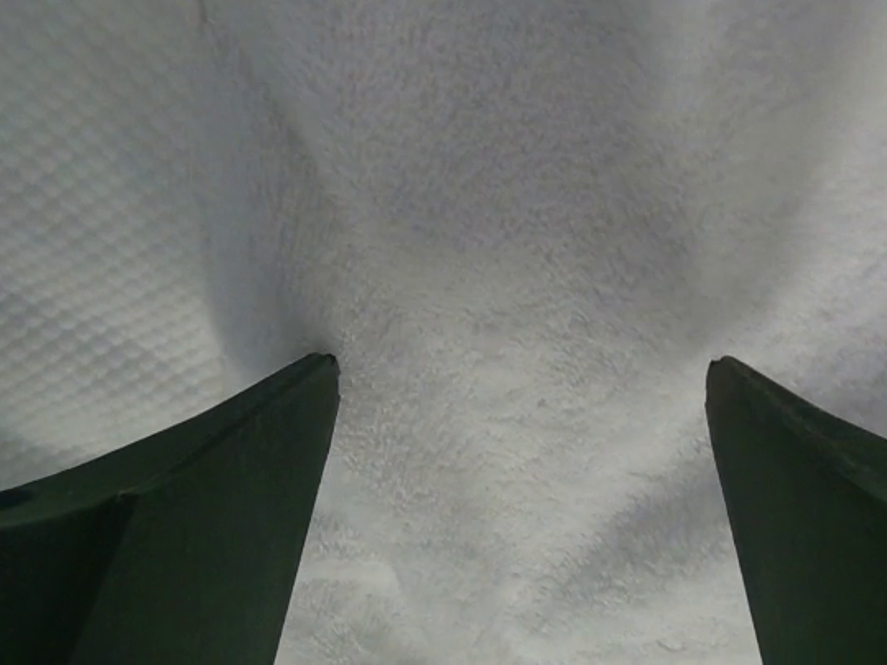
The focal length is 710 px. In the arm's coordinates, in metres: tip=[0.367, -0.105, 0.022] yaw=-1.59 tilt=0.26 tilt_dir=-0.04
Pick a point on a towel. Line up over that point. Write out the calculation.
Towel: at (527, 137)
Where the gripper would land: (521, 307)
Gap right in the image ≈ 0.001 m
Gap up in the image ≈ 0.042 m
Image right, in the arm's axes = (cos(yaw), sin(yaw)) = (cos(-1.59), sin(-1.59)) = (-0.019, -1.000)
Image up, in the arm's axes = (-sin(yaw), cos(yaw)) = (1.000, -0.019)
Move = gap right × image right + gap up × image up = 0.001 × (-0.019, -1.000) + 0.042 × (1.000, -0.019) = (0.042, -0.002) m
Target = tip + move = (0.367, -0.105) + (0.042, -0.002) = (0.409, -0.107) m
Distance to move = √(0.042² + (-0.002)²) = 0.042 m
Already lined up (within 0.02 m)? 0.042 ≥ 0.02, so no
